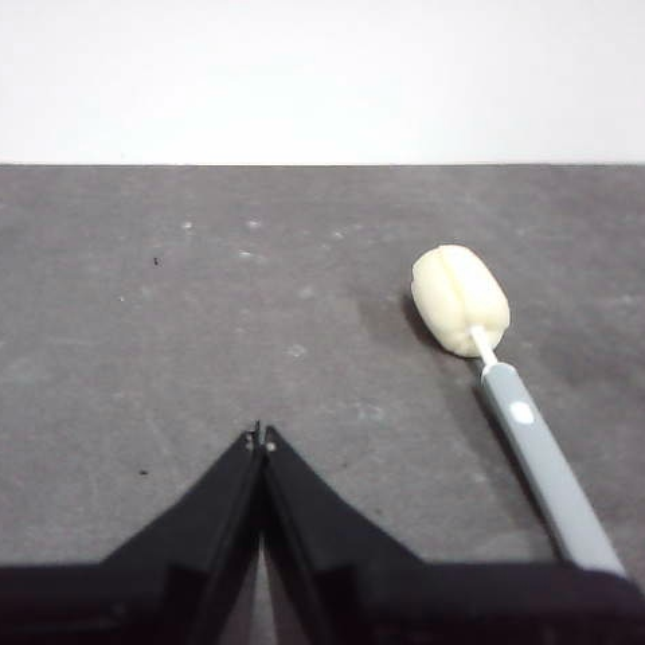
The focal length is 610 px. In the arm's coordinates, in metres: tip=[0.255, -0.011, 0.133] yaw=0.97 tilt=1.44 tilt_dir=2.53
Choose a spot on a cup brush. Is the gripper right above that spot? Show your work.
Cup brush: at (491, 389)
Going straight down, the gripper lands: below the picture
Error right in the picture ≈ 0.133 m
Error up in the picture ≈ 0.178 m
Picture right, in the arm's axes = (cos(yaw), sin(yaw)) = (cos(0.97), sin(0.97)) = (0.565, 0.825)
Picture up, in the arm's axes = (-sin(yaw), cos(yaw)) = (-0.825, 0.565)
Move = error right × picture right + error up × picture up = 0.133 × (0.565, 0.825) + 0.178 × (-0.825, 0.565) = (-0.072, 0.210) m
Target = tip + move = (0.255, -0.011) + (-0.072, 0.210) = (0.183, 0.199) m
Length of the move = √((-0.072)² + 0.210²) = 0.222 m
Lined up (within 0.02 m)? 0.222 ≥ 0.02, so no
